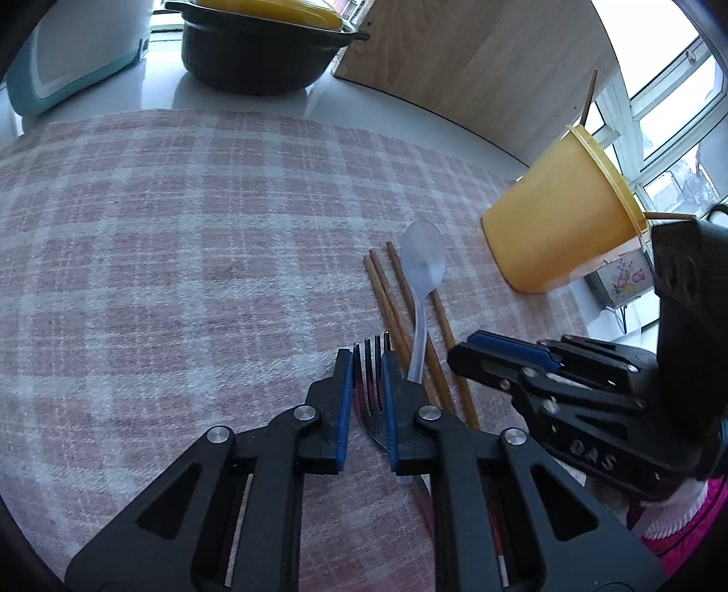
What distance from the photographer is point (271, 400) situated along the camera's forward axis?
0.350 feet

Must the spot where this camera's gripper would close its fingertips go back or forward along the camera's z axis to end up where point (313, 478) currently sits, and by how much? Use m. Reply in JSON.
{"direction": "back", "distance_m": 0.032}

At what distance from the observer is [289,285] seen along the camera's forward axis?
133mm

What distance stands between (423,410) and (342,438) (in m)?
0.025

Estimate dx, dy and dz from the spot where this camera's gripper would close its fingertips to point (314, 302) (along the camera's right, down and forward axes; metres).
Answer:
(-0.024, -0.028, 0.006)

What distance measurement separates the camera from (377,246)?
173 millimetres

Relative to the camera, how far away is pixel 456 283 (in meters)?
0.196

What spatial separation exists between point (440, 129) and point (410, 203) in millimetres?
219

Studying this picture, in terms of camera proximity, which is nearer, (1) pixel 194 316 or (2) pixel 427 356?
(1) pixel 194 316

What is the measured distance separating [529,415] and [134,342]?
0.161 meters

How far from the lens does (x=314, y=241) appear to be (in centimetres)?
15.1

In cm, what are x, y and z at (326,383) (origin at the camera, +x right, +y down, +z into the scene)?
(-1.3, 3.3, 9.4)

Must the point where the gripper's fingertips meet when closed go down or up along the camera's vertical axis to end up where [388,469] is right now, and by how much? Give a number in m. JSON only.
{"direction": "down", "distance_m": 0.053}

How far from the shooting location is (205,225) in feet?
0.404

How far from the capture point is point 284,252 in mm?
140

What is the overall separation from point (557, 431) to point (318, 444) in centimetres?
8.0

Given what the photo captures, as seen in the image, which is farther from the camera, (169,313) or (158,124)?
(158,124)

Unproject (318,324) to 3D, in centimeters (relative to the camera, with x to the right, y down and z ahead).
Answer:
(-2.2, 1.7, 13.3)

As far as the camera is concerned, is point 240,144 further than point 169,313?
Yes

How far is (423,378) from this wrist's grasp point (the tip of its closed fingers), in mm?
38

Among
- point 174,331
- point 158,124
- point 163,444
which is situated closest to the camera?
point 163,444

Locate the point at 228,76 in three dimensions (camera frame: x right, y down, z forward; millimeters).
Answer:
(-109, -170, 157)

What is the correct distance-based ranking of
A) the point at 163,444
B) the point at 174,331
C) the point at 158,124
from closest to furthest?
the point at 163,444 < the point at 174,331 < the point at 158,124

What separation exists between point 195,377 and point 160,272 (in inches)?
1.98

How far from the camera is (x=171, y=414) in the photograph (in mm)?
83

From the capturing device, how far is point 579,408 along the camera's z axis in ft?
0.253

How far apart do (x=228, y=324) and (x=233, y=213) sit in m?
0.060
